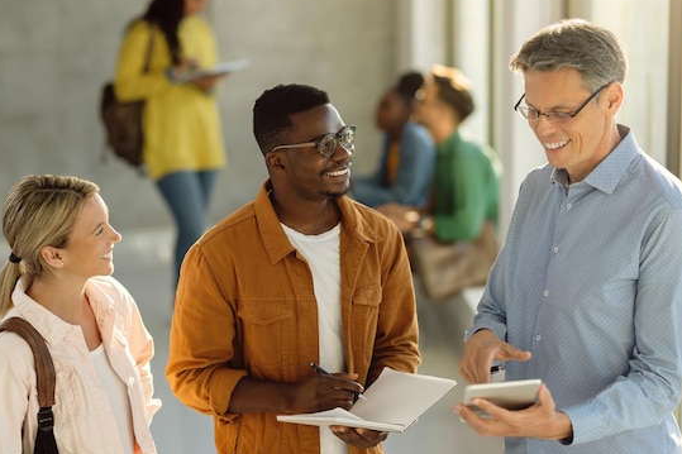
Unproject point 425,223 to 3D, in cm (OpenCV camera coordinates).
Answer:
(51, -2, 683)

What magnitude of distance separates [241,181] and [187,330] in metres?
8.09

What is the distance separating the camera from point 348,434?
104 inches

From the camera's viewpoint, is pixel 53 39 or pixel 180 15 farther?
pixel 53 39

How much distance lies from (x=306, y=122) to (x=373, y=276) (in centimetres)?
42

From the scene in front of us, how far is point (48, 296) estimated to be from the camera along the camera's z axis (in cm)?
274

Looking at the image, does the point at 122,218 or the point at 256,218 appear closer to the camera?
the point at 256,218

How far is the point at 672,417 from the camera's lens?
2.50 metres

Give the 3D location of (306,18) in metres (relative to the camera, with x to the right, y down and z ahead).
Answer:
(-0.32, -1.98, 10.67)

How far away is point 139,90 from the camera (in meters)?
6.82

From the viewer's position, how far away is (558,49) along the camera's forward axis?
239 centimetres

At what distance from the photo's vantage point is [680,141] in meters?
4.05

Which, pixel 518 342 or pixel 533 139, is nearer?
pixel 518 342

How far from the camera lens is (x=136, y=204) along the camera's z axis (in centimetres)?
1048

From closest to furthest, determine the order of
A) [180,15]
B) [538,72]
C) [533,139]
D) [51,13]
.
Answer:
[538,72] < [533,139] < [180,15] < [51,13]

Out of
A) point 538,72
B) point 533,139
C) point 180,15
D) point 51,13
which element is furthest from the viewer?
point 51,13

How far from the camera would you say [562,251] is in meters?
2.49

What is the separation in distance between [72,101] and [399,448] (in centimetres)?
610

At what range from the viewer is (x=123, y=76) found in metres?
6.78

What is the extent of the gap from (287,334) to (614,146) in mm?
888

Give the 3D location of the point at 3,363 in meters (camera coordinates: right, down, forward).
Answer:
(-0.75, 0.30, 2.51)

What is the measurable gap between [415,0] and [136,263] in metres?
3.31

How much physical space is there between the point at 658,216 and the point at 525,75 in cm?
43
